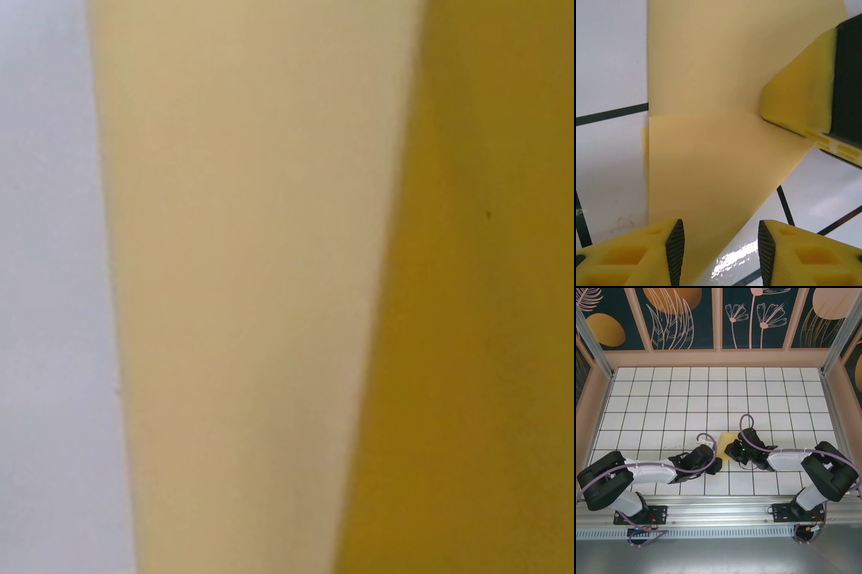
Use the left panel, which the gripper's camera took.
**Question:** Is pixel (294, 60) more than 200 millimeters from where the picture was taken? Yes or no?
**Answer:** no

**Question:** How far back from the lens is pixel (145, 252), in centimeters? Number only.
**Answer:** 13.3

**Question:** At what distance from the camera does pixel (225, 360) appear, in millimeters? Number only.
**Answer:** 123

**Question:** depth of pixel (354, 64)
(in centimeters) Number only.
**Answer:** 10.7

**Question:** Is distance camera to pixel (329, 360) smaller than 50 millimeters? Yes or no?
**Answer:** no

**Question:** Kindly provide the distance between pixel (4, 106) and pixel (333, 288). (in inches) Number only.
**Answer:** 2.4

